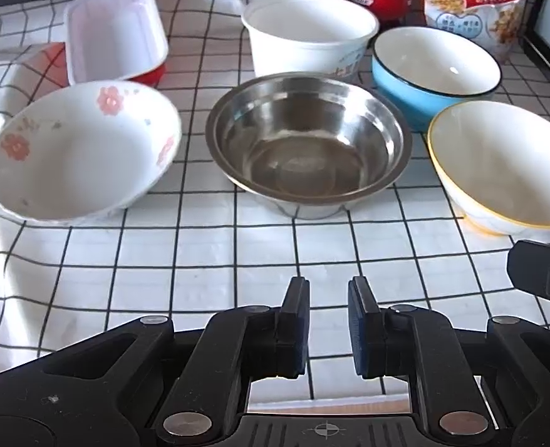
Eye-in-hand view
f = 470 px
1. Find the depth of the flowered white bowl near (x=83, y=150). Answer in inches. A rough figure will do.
17 inches.
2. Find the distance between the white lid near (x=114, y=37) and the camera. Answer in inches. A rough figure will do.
21 inches.
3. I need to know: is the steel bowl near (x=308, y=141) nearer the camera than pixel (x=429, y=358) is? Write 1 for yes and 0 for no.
0
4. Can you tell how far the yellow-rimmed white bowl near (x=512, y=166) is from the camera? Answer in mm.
397 millimeters.
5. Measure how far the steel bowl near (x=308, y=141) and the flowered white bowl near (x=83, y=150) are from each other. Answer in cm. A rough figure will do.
22 centimeters.
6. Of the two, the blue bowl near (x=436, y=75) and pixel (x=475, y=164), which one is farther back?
The blue bowl near (x=436, y=75).
